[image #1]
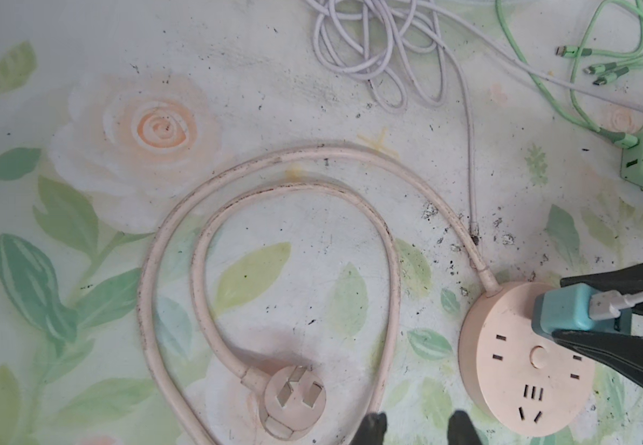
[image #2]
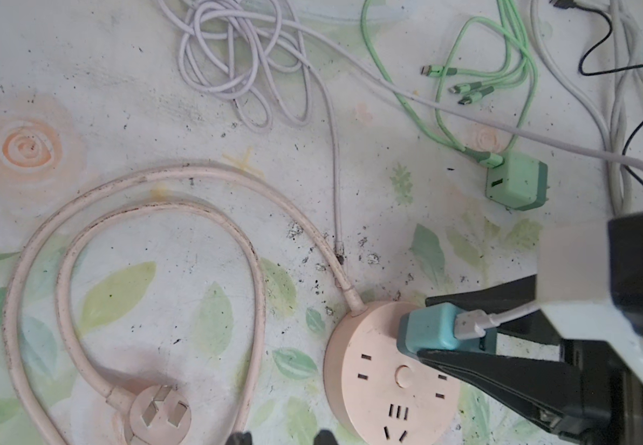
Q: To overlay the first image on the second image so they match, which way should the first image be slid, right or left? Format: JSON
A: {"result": "left"}
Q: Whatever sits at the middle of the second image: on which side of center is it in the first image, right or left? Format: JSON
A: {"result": "right"}
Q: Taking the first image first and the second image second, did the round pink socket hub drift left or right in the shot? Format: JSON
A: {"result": "left"}
